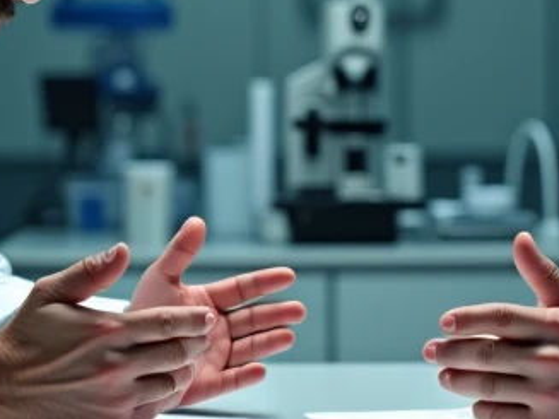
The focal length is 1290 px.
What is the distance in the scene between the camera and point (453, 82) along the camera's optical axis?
5.07 metres

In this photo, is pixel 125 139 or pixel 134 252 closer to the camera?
pixel 134 252

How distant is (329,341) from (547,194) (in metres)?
0.84

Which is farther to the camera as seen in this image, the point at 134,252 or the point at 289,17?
the point at 289,17

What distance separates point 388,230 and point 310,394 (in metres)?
1.97

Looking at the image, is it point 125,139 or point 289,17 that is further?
point 289,17

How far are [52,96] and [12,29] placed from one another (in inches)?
42.9

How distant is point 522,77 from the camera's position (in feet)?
16.7

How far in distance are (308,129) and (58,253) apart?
2.47 ft

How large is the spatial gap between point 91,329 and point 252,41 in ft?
13.1

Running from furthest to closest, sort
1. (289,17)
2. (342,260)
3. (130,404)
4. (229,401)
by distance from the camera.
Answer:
(289,17), (342,260), (229,401), (130,404)

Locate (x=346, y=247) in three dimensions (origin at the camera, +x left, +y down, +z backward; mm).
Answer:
(-174, 97, -3350)

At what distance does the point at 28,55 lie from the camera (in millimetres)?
4974

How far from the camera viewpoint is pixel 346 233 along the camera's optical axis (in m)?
3.38

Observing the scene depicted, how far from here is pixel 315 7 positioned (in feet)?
16.4

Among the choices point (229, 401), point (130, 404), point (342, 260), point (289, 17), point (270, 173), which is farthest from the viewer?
point (289, 17)

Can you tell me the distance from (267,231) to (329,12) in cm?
62

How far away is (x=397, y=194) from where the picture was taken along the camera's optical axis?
3.57 m

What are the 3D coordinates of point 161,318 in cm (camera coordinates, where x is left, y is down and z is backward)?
(10, 9, -112)

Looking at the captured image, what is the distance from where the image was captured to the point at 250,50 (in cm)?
502

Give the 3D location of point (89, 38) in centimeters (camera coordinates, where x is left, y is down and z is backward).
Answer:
(73, -66, -497)

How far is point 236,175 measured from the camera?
3.85 m

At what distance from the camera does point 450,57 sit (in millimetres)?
5059
